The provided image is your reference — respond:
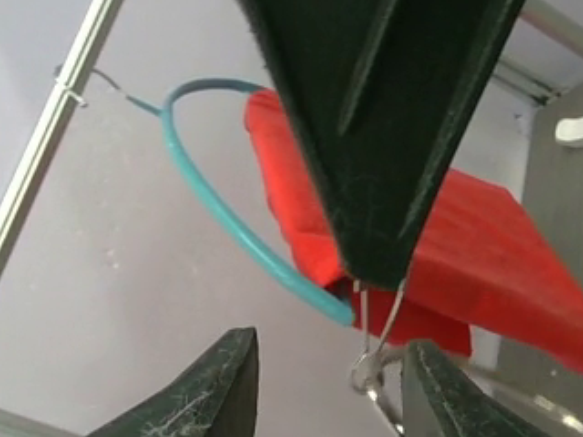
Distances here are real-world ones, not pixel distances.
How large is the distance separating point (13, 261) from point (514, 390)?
0.54m

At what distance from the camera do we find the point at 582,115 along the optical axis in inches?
34.43

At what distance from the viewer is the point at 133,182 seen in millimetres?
779

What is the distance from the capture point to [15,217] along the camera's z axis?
49.1 cm

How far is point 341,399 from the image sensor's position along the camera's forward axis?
787mm

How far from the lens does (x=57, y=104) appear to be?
50.3 cm

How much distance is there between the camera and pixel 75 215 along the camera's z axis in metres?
0.75

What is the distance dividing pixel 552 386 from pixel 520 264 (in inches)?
10.23

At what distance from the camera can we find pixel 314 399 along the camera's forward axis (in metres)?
0.78

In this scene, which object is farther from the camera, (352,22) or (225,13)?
(225,13)

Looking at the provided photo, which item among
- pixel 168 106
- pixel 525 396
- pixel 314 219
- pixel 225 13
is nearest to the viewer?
pixel 314 219

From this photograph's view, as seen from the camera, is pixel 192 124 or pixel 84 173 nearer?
pixel 84 173

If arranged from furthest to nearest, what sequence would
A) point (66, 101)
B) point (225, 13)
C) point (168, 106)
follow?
point (225, 13) → point (168, 106) → point (66, 101)

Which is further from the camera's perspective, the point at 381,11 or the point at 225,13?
the point at 225,13

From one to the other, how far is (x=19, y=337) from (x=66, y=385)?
64mm

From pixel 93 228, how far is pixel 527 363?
0.49 m

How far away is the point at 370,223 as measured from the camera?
154mm

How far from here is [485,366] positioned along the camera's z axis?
0.84 m

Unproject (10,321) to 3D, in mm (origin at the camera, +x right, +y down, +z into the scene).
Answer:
(-268, 99, 694)

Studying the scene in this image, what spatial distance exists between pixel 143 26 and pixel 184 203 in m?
0.21

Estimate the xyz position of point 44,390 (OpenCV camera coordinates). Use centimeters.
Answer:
(-23.5, 16.5, 68.6)

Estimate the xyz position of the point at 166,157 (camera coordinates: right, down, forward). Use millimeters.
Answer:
(-136, -66, 801)

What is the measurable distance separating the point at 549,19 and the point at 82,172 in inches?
19.00
